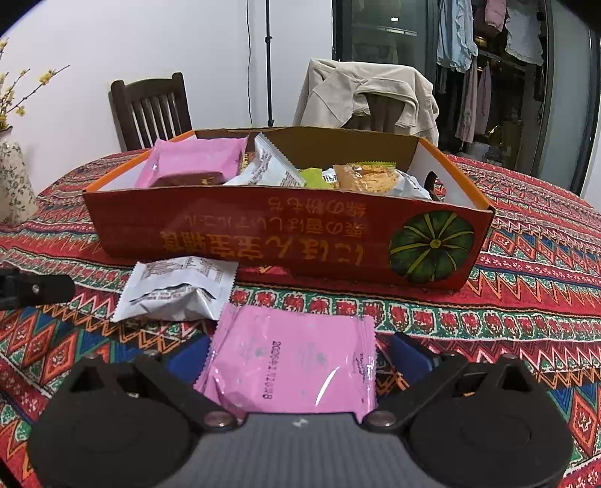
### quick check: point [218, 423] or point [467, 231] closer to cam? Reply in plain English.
Of point [218, 423] and point [467, 231], the one in front from the camera's view is point [218, 423].

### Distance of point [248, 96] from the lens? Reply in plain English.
Measured from the camera, point [248, 96] is 145.4 cm away.

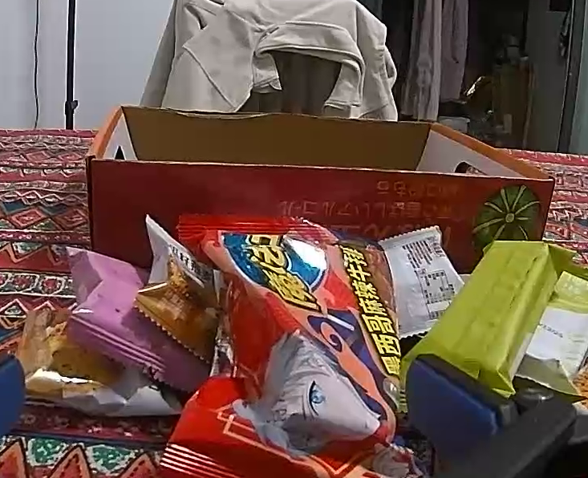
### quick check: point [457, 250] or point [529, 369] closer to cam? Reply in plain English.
Of point [457, 250] and point [529, 369], the one in front from the camera's view is point [529, 369].

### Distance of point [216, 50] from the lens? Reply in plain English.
Measured from the camera, point [216, 50] is 126.9 cm away.

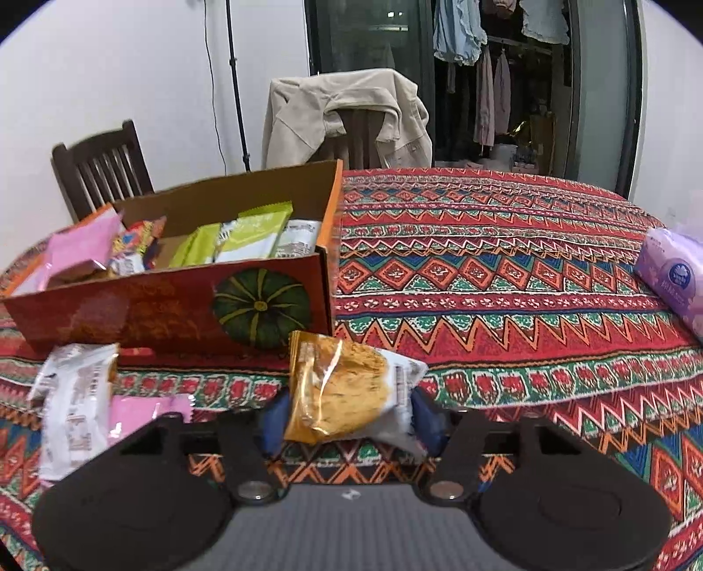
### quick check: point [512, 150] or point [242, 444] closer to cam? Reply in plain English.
Of point [512, 150] and point [242, 444], the one in front from the camera's view is point [242, 444].

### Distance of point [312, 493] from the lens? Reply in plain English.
Measured from the camera, point [312, 493] is 5.5 cm away.

